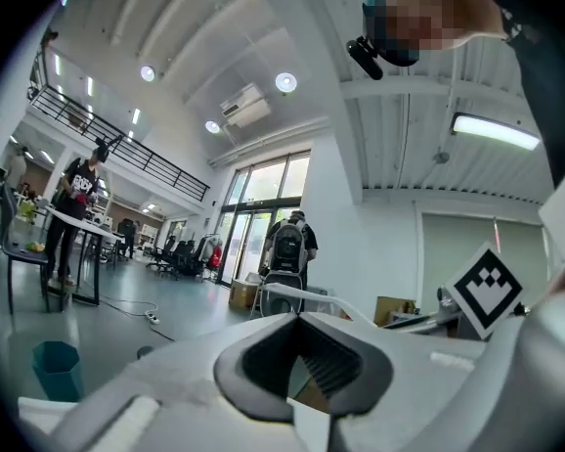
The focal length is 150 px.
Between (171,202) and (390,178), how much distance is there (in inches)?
254.90

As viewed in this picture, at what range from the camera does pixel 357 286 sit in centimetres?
207.8

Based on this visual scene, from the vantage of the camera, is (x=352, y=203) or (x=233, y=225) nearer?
(x=352, y=203)

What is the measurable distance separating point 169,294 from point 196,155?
5.540 metres

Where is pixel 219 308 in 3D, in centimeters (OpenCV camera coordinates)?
(-105.3, 132.6, 211.1)

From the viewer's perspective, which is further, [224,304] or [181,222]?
[181,222]

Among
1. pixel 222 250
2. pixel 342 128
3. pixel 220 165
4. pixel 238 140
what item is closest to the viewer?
pixel 342 128

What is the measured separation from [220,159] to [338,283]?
6.096m

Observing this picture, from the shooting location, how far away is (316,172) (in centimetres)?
329.5

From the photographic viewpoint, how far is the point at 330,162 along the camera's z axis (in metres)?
3.177

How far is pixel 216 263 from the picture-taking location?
3910 millimetres

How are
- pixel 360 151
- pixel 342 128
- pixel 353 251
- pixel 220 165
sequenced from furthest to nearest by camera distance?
pixel 220 165, pixel 353 251, pixel 360 151, pixel 342 128

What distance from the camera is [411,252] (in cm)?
181.1

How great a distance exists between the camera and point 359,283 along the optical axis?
2.080 meters

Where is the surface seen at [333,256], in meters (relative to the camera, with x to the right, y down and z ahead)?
(0.899, 0.537, 2.446)

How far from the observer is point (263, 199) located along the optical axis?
434.8 cm

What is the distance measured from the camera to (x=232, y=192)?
542.0cm

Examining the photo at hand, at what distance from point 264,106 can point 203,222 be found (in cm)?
431.2

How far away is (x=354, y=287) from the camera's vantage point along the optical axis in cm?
209.5

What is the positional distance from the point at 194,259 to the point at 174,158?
12.631ft

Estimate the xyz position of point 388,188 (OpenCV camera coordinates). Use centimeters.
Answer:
(188.2, -71.4, 224.5)

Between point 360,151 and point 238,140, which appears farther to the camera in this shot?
point 238,140

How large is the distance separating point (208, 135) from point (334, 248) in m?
6.615
